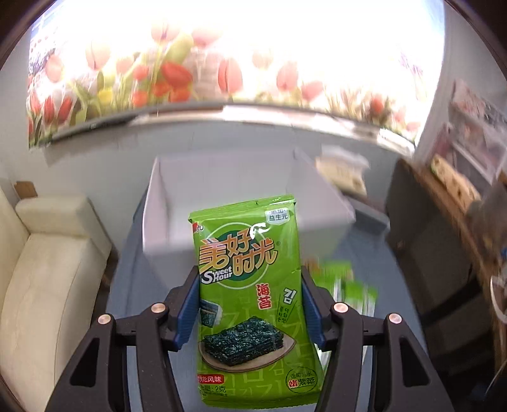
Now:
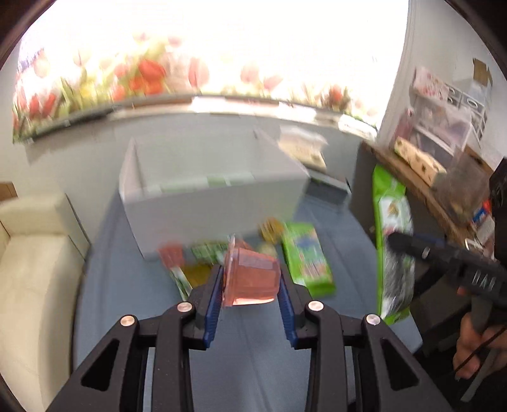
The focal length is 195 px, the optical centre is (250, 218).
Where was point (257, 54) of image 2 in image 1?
[295, 59]
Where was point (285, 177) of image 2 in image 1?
[331, 221]
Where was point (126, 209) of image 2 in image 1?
[151, 258]
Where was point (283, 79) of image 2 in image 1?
[324, 89]
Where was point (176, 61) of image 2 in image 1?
[203, 65]
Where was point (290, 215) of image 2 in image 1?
[329, 251]
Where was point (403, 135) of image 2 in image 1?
[441, 152]
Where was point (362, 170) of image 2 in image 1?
[397, 186]
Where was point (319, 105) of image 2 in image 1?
[359, 118]
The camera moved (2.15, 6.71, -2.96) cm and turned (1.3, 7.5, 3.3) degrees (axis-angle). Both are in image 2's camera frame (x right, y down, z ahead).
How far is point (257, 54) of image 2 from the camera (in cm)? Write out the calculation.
In image 1: (295, 59)
Lens distortion: too large to triangulate
Depth ≈ 40.1 cm
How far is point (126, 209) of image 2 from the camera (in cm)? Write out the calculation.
In image 1: (151, 258)
Lens distortion: too large to triangulate
Depth ≈ 20.9 cm
